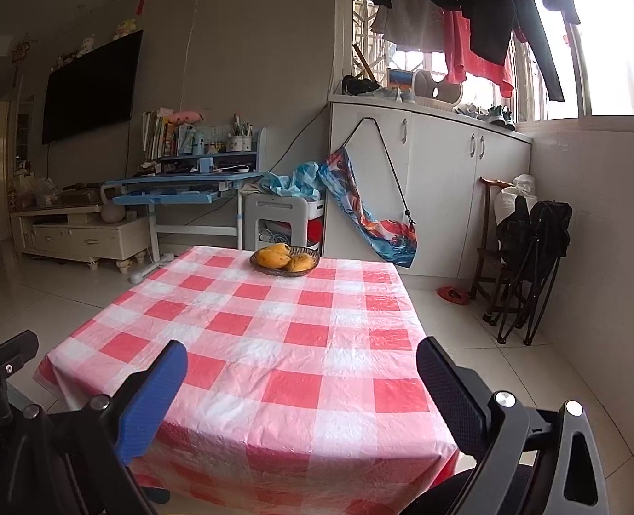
**Question:** I want to know how far pixel 136,473 is from the camera.
**Answer:** That's 0.9 feet.

**Question:** From where this photo was taken, how far away is pixel 234,144?
**Answer:** Depth: 4.6 feet.

**Question:** What's the distance from my viewpoint to pixel 150,172?
**Answer:** Roughly 4.5 feet.

**Question:** If you measured straight from pixel 136,473 to pixel 303,383 with a ruler, what would you get?
**Answer:** It comes to 1.1 feet.

**Question:** From this vantage point, how far off is pixel 303,383?
**Answer:** It's roughly 0.9 feet from the lens.

**Question:** how far away is pixel 188,123 from pixel 150,172
**Answer:** Close to 1.2 feet.

